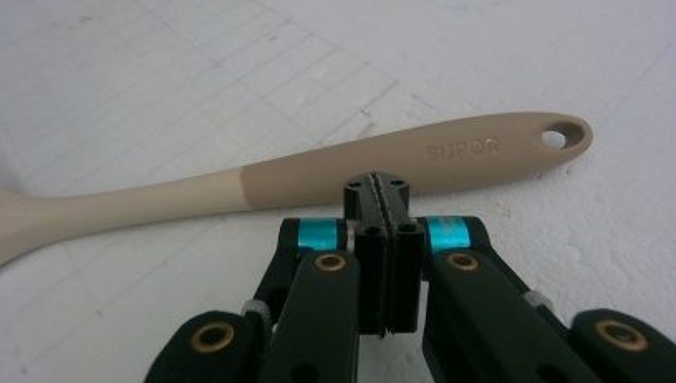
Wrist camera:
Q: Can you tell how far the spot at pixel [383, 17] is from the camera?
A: 19.0 cm
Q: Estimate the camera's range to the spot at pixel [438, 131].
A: 10.6 cm
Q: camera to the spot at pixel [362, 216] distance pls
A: 8.0 cm
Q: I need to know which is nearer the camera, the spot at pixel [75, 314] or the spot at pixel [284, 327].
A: The spot at pixel [284, 327]
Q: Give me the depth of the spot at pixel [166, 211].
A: 12.5 cm
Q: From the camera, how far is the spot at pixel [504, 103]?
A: 14.7 cm
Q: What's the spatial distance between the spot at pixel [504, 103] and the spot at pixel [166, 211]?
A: 13.7 cm
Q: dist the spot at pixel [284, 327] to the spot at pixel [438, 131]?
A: 7.5 cm
